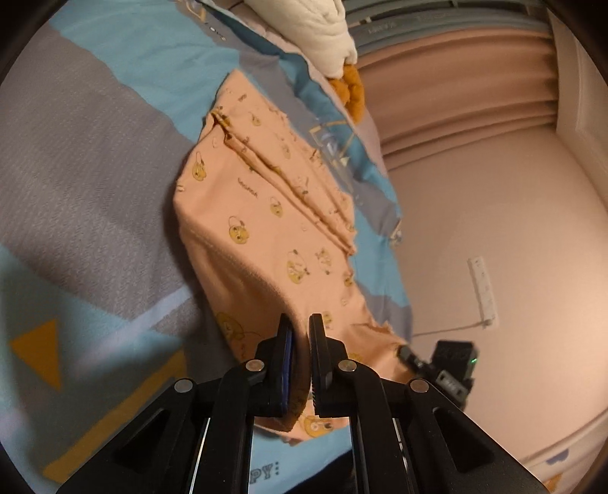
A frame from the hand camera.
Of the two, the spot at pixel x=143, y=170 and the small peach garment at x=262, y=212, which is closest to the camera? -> The spot at pixel x=143, y=170
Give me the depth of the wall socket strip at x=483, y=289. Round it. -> 95 cm
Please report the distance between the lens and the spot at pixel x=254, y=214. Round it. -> 23 cm
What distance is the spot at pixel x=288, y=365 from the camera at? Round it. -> 8 cm
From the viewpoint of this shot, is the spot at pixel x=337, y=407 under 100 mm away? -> Yes
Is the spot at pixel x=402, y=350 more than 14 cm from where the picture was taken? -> Yes
